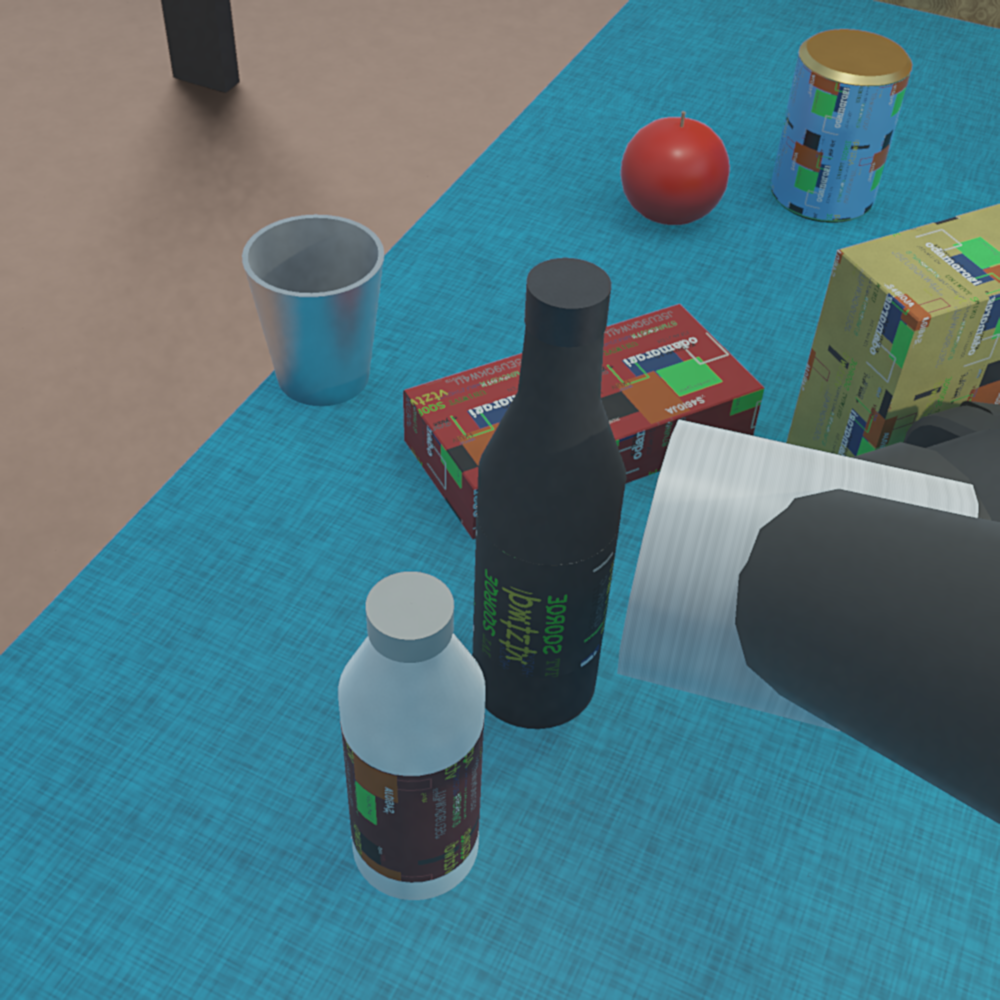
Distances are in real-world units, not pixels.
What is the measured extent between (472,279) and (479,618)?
1.106 feet

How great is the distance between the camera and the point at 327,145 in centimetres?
267.8

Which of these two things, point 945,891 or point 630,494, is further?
point 630,494

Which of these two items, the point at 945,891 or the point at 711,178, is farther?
the point at 711,178

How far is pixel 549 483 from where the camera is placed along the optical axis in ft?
1.601

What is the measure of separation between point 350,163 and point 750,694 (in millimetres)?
2331

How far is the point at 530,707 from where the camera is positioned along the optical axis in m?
0.582

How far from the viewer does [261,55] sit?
9.656ft

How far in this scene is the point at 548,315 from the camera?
17.49 inches

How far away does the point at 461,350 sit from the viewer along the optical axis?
78.6cm

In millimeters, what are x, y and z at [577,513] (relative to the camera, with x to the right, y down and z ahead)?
(30, 5, 495)

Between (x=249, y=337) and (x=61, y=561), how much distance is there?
0.563m

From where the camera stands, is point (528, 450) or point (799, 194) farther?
point (799, 194)

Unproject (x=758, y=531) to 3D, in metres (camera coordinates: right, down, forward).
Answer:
(0.090, 0.011, 0.446)

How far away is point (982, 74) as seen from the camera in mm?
1062

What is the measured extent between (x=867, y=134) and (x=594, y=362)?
18.76 inches

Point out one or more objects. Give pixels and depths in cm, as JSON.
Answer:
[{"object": "bottle", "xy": [412, 741], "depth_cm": 45.2}]

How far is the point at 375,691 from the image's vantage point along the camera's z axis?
1.473 ft
